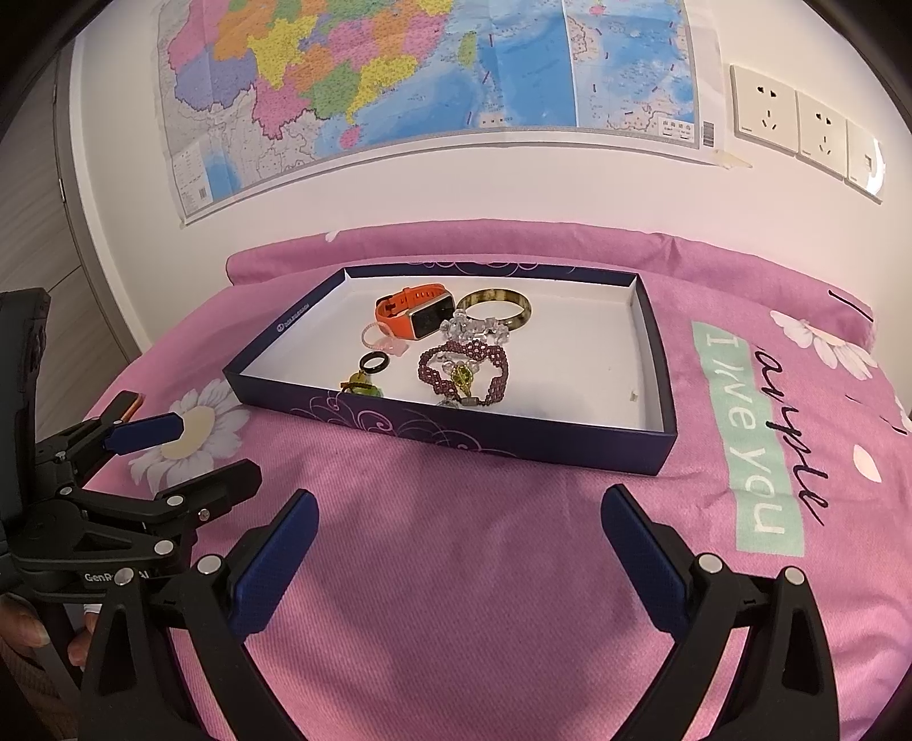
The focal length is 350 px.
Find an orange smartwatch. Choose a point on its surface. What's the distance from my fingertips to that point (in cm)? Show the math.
Where the fingertips would meet: at (460, 490), depth ≈ 12.9 cm
Orange smartwatch: at (413, 312), depth ≈ 25.1 cm
Forward = object depth − fingertip depth = 25.1 − 12.9 = 12.2 cm
Right of the fingertips ≈ -3.4 cm
Down from the fingertips ≈ -9.7 cm
Distance = √(forward² + right² + down²) = √(12.2² + (-3.4)² + (-9.7)²) = 16.0 cm
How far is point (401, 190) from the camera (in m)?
0.378
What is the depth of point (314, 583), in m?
0.134
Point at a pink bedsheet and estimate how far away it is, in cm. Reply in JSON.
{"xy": [460, 598], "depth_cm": 12.5}
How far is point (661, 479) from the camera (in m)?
0.149
